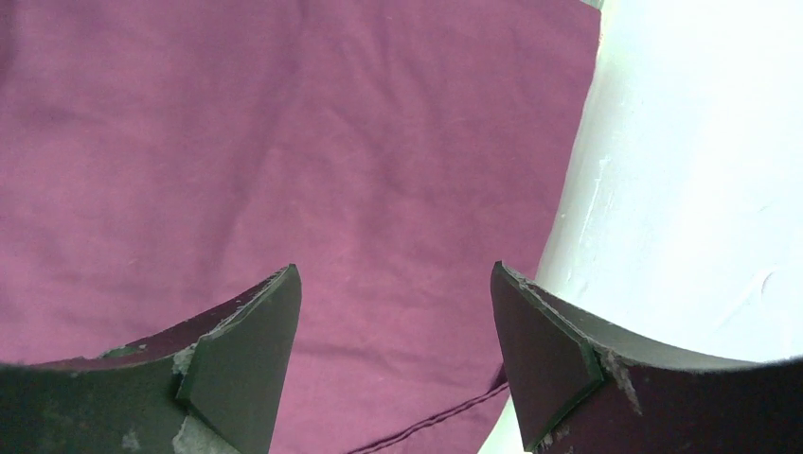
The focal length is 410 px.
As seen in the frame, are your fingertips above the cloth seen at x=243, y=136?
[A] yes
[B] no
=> [B] no
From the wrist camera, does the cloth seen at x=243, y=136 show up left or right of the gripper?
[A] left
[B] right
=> [A] left
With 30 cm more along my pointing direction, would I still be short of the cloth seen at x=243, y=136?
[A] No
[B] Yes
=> [A] No
